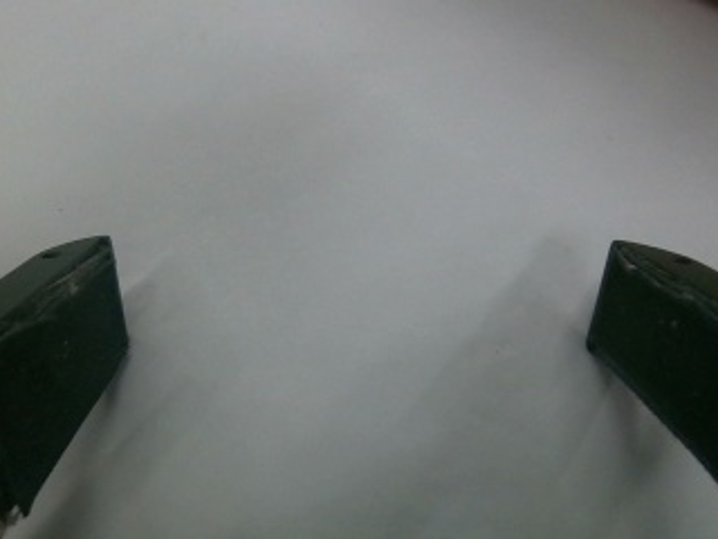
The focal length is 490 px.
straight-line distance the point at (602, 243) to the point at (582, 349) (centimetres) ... 3
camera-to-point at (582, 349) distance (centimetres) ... 10
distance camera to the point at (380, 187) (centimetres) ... 11
